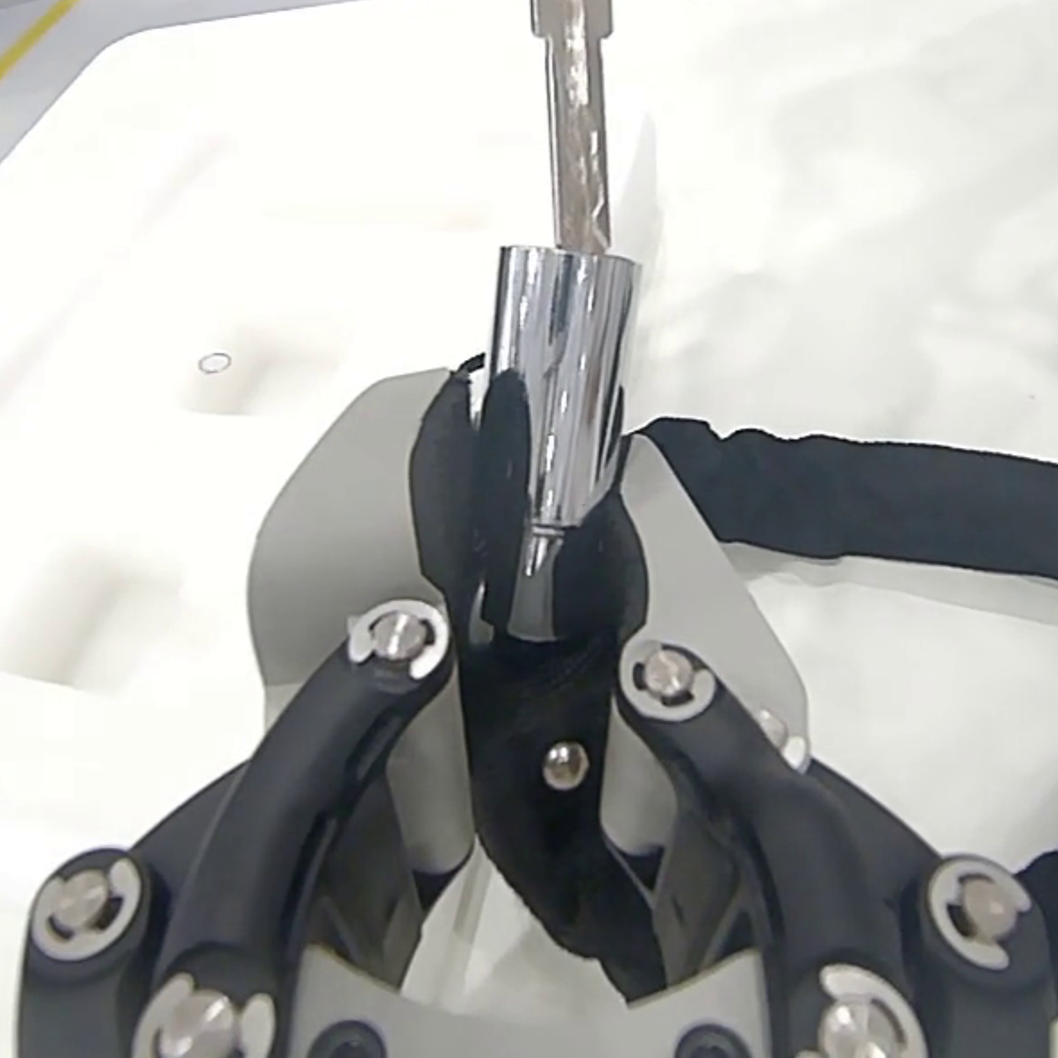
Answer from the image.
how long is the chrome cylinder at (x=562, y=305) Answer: ~49 millimetres
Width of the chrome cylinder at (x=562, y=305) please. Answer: ~19 millimetres
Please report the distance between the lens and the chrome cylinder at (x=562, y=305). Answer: ~108 millimetres
